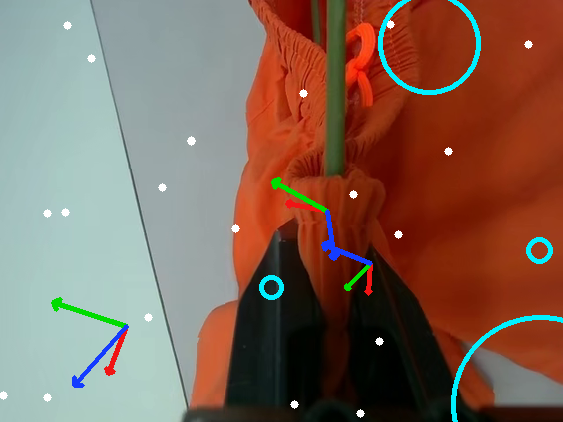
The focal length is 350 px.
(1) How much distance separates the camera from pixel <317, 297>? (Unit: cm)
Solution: 6.4 cm, roughly.
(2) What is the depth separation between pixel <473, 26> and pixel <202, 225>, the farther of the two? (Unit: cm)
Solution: 10.7 cm, approximately.
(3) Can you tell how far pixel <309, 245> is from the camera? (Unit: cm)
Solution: I'd say 6.5 cm.
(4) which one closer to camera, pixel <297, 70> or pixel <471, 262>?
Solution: Pixel <297, 70> is closest.
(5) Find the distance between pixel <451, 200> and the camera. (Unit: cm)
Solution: Estimated at 19.2 cm.
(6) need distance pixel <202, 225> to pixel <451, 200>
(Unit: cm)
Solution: Estimated: 19.1 cm.
